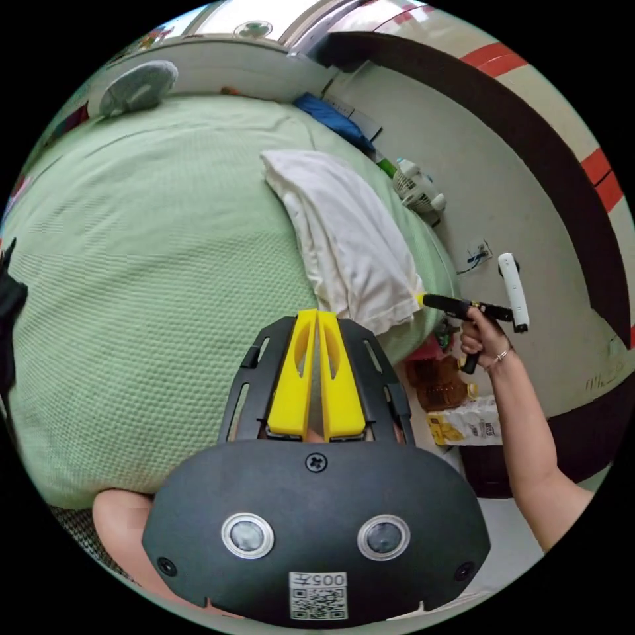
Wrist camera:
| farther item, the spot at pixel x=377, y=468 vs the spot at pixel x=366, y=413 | spot at pixel x=366, y=413 |
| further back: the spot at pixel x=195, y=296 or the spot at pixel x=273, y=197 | spot at pixel x=273, y=197 |
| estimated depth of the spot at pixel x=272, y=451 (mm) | 48 |
